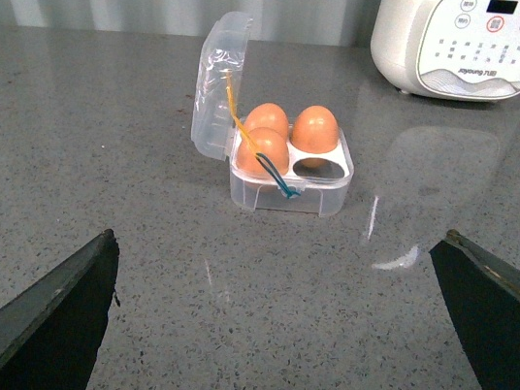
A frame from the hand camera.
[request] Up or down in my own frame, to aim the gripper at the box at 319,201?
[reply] down
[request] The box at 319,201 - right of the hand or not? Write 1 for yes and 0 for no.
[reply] 1
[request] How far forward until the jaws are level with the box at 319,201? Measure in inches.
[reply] 6.9
